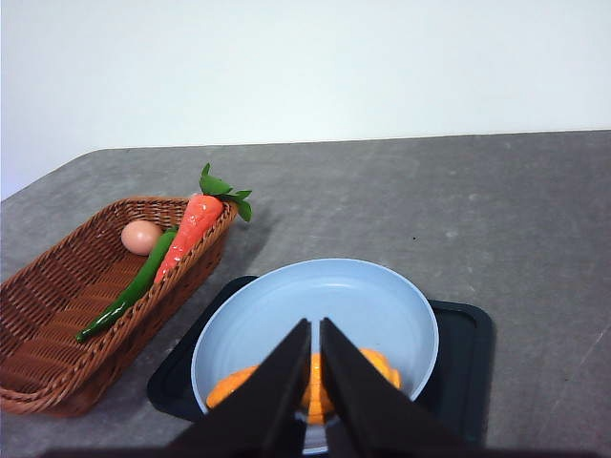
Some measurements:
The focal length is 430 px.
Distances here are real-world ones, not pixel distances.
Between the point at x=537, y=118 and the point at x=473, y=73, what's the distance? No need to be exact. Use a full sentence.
The distance of the point at x=537, y=118 from the point at x=473, y=73 is about 11 centimeters.
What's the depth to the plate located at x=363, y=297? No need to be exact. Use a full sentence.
The distance from the camera to the plate located at x=363, y=297 comes out to 40 centimeters.
